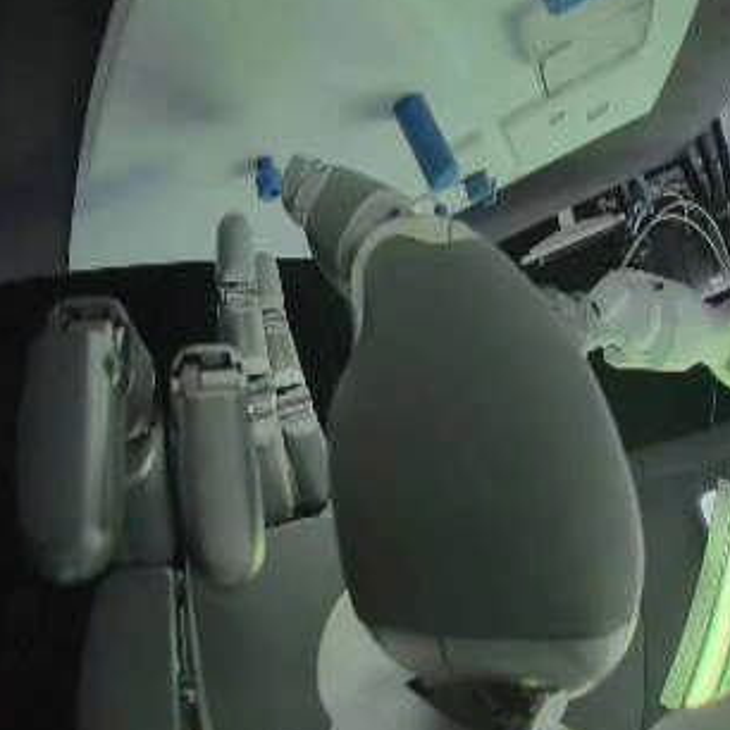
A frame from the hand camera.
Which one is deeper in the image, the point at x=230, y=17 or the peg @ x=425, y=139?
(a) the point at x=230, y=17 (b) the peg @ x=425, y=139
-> b
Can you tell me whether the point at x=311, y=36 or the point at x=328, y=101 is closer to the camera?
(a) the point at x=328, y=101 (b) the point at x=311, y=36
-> b
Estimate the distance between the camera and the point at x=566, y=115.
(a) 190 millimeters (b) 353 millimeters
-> a
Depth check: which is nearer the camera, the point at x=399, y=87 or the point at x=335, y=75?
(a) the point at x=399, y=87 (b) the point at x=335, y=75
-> b
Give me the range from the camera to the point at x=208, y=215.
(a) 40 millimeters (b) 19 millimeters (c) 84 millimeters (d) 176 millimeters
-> d
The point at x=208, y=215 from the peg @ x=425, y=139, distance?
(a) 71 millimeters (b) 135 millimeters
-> b
